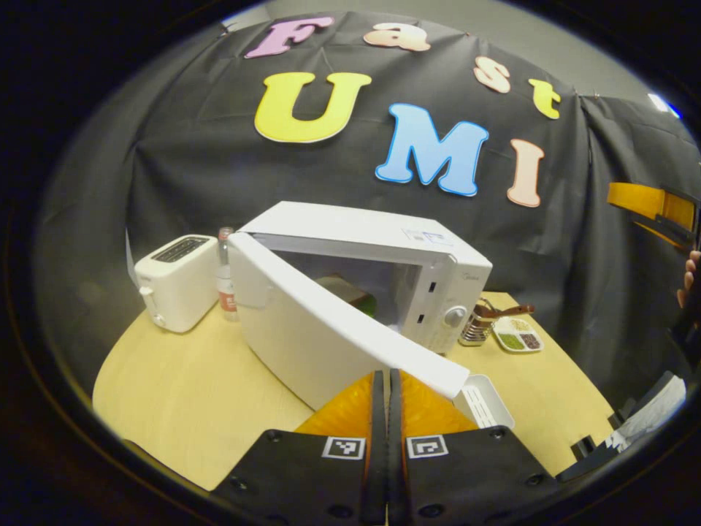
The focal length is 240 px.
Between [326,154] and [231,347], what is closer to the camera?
[231,347]

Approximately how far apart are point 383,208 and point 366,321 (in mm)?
608

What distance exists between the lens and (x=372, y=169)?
66.6 centimetres

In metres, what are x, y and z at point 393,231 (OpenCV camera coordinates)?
(0.086, -0.074, 0.464)

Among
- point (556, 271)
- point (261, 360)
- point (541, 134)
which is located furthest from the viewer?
point (556, 271)

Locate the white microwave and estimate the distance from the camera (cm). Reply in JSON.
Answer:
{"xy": [426, 252], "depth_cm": 39.0}

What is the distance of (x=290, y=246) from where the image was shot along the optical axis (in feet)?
1.209

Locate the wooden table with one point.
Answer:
[193, 394]

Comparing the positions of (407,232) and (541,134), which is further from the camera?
(541,134)

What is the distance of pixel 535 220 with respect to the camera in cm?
73.3

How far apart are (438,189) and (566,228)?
2.330 ft

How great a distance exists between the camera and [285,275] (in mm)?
231

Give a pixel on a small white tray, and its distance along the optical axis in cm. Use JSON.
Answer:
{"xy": [485, 402], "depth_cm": 33.2}

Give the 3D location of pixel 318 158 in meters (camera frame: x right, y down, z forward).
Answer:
(-0.107, -0.354, 0.638)

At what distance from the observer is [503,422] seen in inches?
10.20

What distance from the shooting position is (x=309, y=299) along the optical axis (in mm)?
198

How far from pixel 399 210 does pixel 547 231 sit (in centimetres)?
69.9

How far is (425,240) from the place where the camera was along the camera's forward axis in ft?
1.442

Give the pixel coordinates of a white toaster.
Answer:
(176, 280)

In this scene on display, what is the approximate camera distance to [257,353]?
402mm

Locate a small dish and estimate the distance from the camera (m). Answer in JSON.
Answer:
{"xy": [516, 341], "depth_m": 0.525}

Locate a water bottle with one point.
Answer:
[227, 280]

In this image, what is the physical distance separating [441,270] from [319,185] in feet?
1.542
